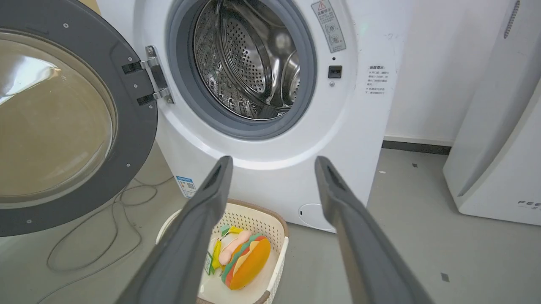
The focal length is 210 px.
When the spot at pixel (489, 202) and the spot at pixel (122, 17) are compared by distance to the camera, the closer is the spot at pixel (122, 17).
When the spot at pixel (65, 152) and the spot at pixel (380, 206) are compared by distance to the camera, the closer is the spot at pixel (65, 152).
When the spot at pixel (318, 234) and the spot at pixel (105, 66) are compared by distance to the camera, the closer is the spot at pixel (105, 66).
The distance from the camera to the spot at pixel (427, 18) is 63.7 cm.
